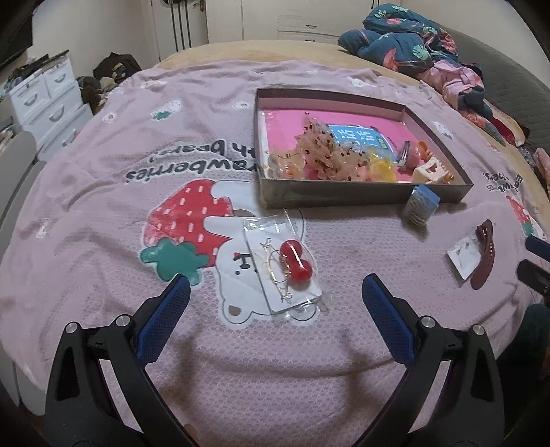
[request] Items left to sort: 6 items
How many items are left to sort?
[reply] There are 6 items left to sort.
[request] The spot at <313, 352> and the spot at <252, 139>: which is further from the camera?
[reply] spot at <252, 139>
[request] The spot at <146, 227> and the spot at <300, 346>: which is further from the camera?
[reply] spot at <146, 227>
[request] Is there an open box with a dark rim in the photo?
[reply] Yes, there is an open box with a dark rim.
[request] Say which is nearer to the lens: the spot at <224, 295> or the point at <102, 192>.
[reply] spot at <224, 295>
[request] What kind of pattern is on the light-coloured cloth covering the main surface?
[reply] A floral pattern
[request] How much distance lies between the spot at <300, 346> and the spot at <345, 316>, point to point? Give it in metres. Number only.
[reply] 0.040
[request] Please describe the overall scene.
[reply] A light patterned cloth covers a broad surface, on which a dark-rimmed open box holding assorted items and several small objects rest. Dark gripper parts are visible at the lower edge, and a bundle of colourful fabric lies at the upper right.
